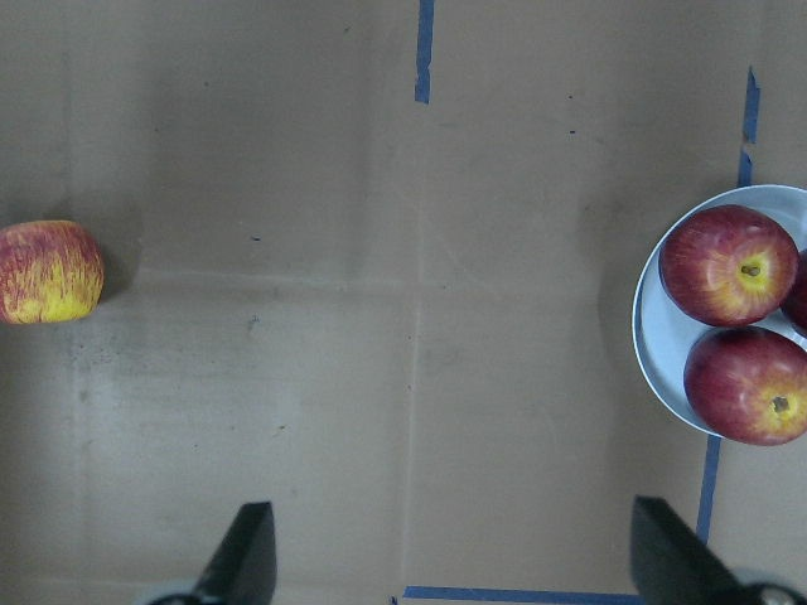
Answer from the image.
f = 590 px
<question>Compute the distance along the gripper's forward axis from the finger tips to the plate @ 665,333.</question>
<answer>Estimated 0.268 m.</answer>
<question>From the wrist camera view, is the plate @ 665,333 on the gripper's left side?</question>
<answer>no</answer>
